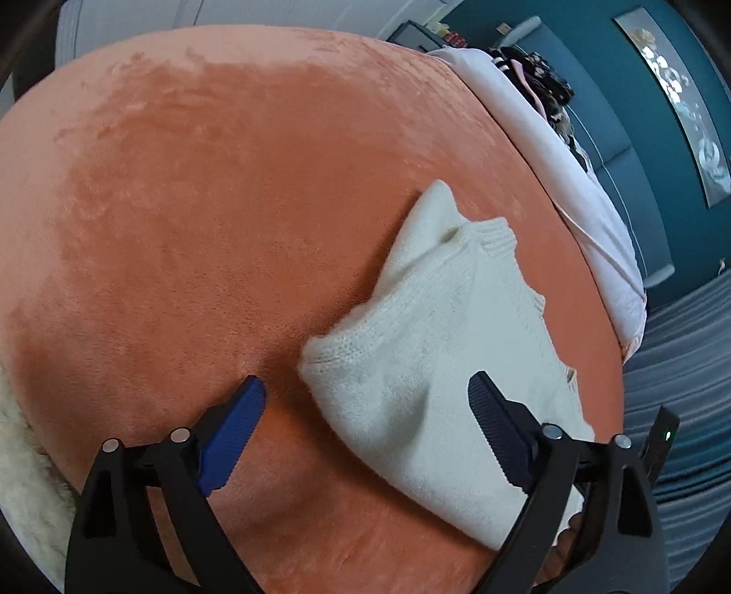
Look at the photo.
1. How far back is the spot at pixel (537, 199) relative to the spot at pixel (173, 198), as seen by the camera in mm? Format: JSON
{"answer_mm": 469}
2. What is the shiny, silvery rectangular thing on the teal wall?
It looks like a piece of wall art with a floral design.
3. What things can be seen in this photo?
White knitted garment, orange bed cover, gripper fingers, headboard, wall art, blue curtain, pile of clothes
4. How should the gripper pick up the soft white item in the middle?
Pinch a raised fold gently and lift.
